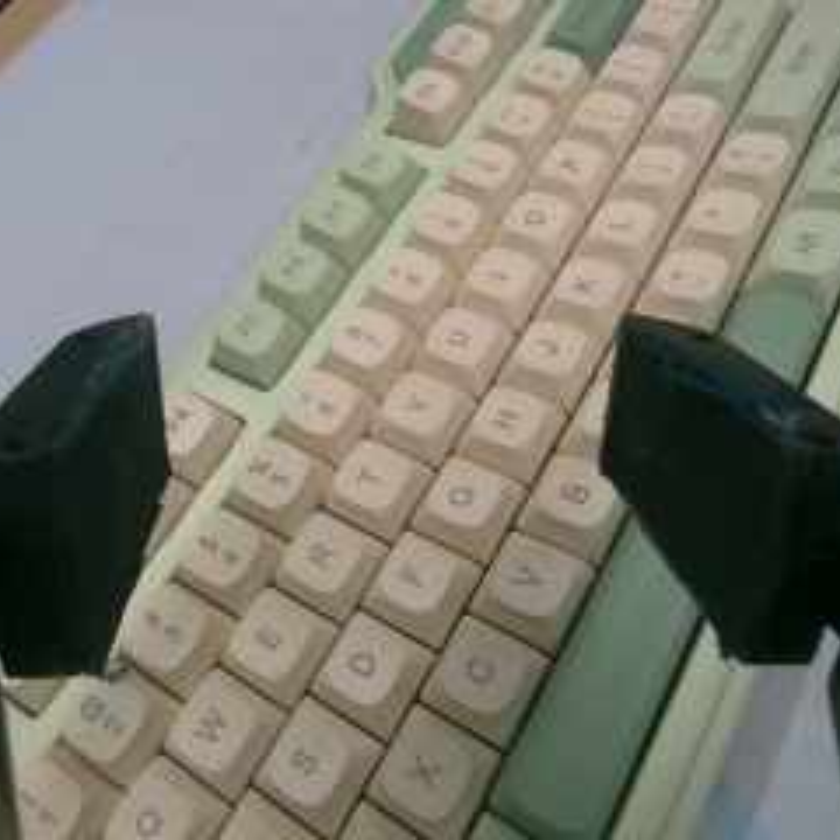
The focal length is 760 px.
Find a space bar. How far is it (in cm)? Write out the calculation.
Pixel: (575, 750)
Endpoints: (555, 669), (652, 717)
Size in pixels = sqrt((652 - 555)^2 + (717 - 669)^2) = 108 px
True size ≈ 1.7 cm
Depth = focal length * true size / size in pixels = 760 * 1.7 / 108 = 12.0 cm
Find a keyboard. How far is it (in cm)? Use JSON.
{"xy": [421, 663], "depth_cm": 13.9}
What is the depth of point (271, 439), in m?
0.16
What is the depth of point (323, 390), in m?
0.17
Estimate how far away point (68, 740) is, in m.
0.14
